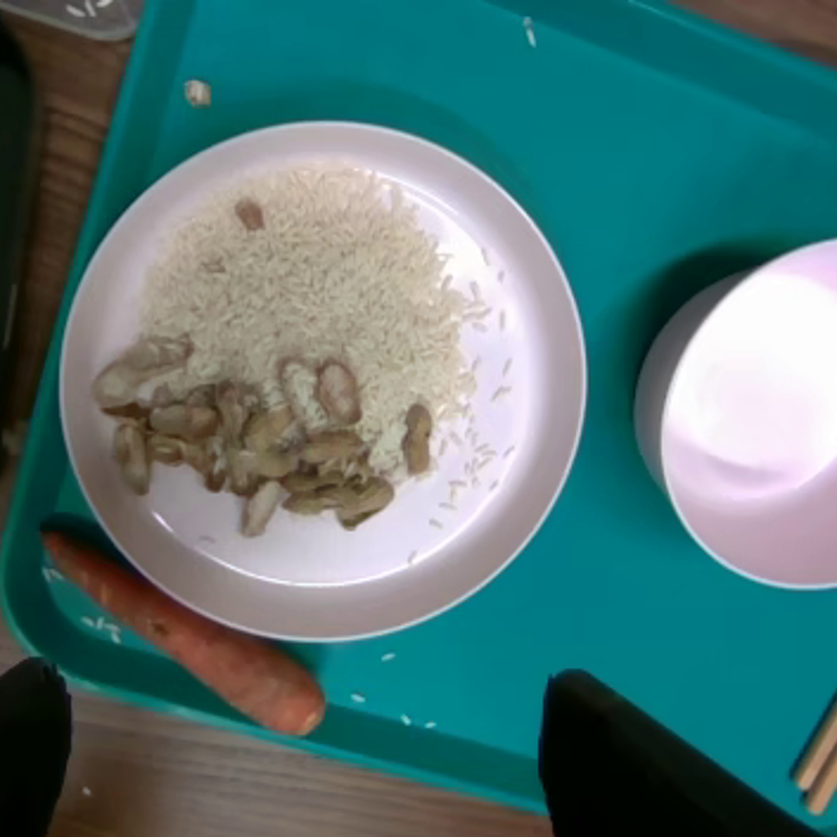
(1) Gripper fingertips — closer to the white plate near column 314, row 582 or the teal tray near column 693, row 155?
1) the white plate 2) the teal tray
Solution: 1)
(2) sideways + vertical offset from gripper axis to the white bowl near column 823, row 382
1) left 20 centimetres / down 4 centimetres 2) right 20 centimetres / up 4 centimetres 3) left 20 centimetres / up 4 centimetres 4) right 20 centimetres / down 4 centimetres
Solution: 4)
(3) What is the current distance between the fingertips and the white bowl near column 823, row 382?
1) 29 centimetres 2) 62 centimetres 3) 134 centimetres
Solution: 1)
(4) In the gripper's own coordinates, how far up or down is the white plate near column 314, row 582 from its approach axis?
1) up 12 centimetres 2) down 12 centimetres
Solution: 2)
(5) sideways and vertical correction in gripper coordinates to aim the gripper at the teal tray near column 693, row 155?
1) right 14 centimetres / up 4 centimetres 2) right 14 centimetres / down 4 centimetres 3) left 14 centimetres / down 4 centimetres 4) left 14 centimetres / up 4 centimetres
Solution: 1)
